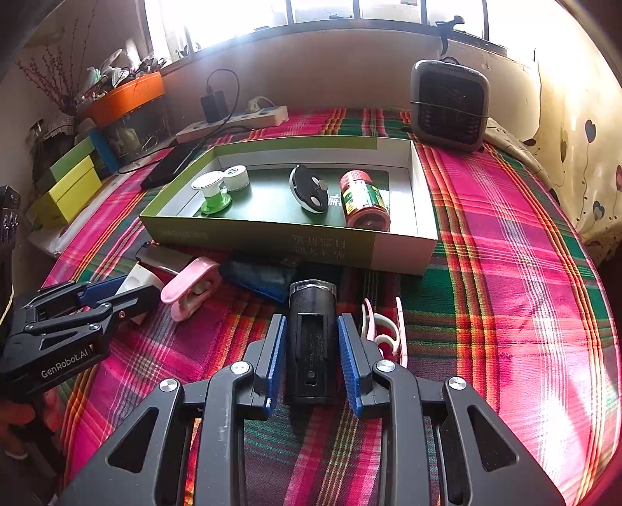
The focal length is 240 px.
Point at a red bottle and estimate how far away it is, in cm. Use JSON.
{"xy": [366, 201], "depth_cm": 15.7}
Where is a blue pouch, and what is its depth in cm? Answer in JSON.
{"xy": [261, 278], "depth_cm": 14.8}
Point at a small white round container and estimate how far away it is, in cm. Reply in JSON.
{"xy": [238, 178], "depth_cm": 23.5}
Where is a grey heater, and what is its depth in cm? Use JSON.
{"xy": [449, 105], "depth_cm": 23.6}
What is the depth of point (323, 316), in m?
0.114
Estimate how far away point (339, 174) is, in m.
0.239
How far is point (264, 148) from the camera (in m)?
0.260
